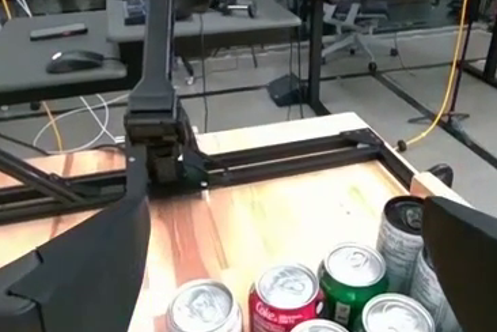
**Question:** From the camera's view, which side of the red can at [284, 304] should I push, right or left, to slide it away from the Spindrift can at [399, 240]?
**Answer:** Right

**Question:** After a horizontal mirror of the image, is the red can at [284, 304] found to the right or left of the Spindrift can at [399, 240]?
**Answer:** Right

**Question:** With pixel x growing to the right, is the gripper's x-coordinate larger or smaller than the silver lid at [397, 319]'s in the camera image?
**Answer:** Smaller

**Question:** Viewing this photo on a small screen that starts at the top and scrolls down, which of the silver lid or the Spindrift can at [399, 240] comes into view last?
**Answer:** The silver lid

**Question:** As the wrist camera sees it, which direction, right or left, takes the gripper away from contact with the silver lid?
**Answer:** Left

